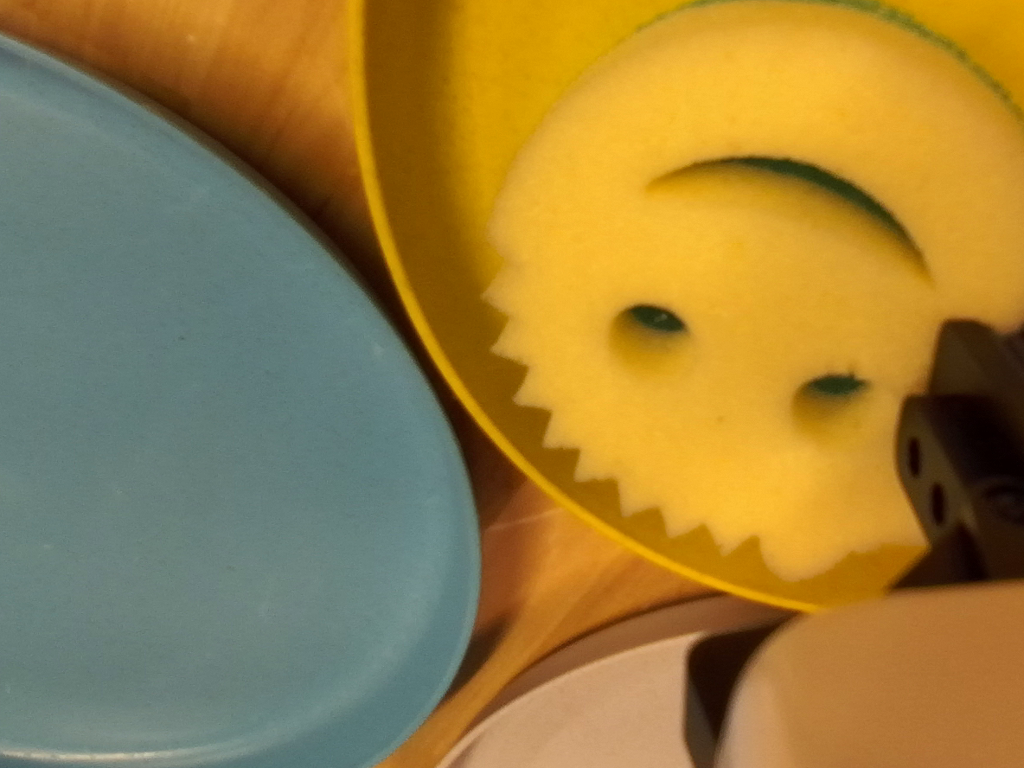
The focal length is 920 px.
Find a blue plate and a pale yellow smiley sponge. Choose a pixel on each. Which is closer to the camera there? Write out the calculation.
Blue plate: pixel (141, 540), depth: about 24.6 cm
Pale yellow smiley sponge: pixel (776, 206), depth: about 14.9 cm
Depths: 14.9 < 24.6
Answer: pale yellow smiley sponge
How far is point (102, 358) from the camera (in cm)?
21.3
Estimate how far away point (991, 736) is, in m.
0.067
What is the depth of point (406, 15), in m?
0.160
